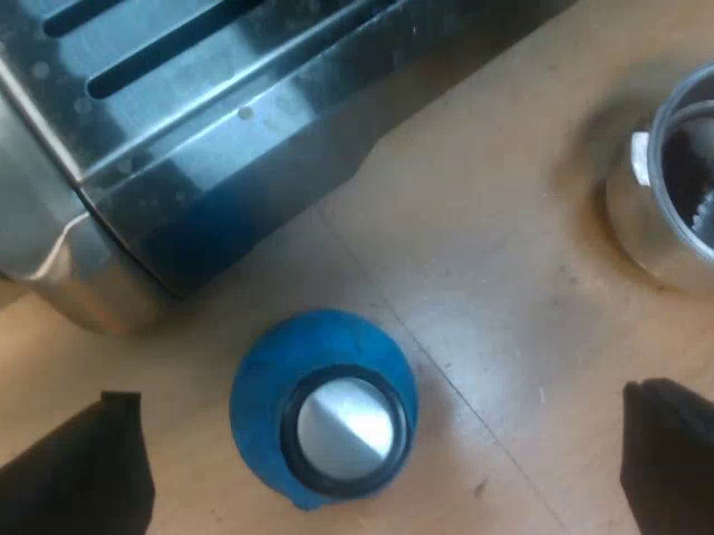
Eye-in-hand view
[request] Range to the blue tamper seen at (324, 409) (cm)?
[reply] Roughly 13cm.
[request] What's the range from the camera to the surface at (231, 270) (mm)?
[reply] The surface at (231, 270) sits about 190mm away.
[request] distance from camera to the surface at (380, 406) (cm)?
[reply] It's roughly 13cm from the lens.
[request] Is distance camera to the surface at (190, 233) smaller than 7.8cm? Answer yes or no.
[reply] no
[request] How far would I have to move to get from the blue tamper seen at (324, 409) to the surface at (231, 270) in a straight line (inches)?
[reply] Close to 3in.
